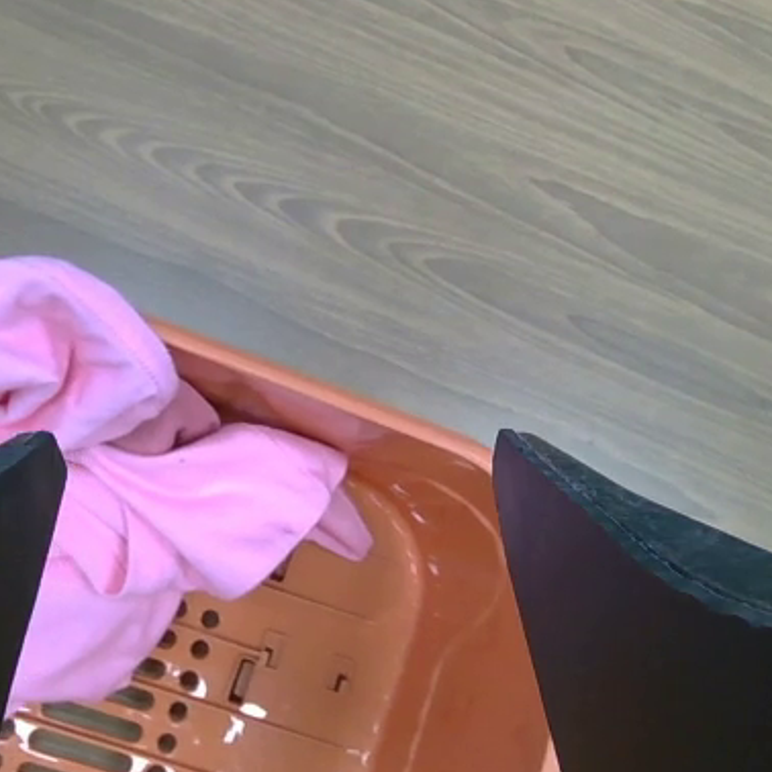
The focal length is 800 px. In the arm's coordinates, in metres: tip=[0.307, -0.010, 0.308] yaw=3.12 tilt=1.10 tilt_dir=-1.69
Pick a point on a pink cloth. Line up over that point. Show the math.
Pink cloth: pixel (160, 507)
Where the gripper would land: (216, 489)
Error right in the image ≈ -0.022 m
Error up in the image ≈ -0.006 m
Image right, in the arm's axes = (cos(yaw), sin(yaw)) = (cos(3.12), sin(3.12)) = (-1.000, 0.022)
Image up, in the arm's axes = (-sin(yaw), cos(yaw)) = (-0.022, -1.000)
Move = error right × image right + error up × image up = -0.022 × (-1.000, 0.022) + (-0.006) × (-0.022, -1.000) = (0.022, 0.006) m
Target = tip + move = (0.307, -0.010) + (0.022, 0.006) = (0.329, -0.004) m
Length of the move = √(0.022² + 0.006²) = 0.023 m
Lined up to begin with (within 0.02 m)? 0.023 ≥ 0.02, so no
